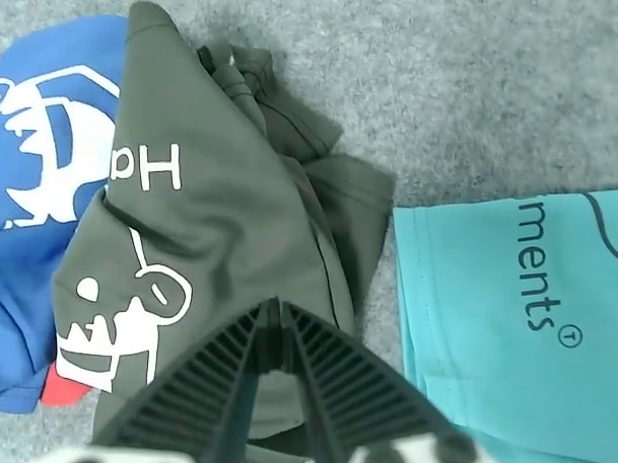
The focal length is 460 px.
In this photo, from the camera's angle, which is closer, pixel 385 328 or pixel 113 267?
pixel 113 267

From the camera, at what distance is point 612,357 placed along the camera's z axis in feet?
0.772

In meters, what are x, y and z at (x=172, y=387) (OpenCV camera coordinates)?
(-0.028, 0.032, 0.094)

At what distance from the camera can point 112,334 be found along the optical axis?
20.6 cm

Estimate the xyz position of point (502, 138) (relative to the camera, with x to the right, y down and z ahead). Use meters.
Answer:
(0.105, -0.051, 0.250)

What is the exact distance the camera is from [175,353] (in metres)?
0.203

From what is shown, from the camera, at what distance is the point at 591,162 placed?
24.4 centimetres

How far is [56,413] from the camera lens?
267mm

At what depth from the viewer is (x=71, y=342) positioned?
213mm

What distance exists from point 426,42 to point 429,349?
0.557 ft

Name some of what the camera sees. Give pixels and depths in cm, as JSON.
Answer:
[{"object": "blue shirt", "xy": [32, 174], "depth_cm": 20.5}, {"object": "dark grey shirt", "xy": [216, 246], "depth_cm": 20.3}]

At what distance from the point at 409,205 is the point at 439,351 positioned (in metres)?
0.080

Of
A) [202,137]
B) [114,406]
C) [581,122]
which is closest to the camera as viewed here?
[202,137]

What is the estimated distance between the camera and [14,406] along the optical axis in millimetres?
248

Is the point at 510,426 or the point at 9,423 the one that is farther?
the point at 9,423

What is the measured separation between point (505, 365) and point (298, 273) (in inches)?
4.74

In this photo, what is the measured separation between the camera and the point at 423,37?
0.260m

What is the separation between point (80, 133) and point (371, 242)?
15.3 cm
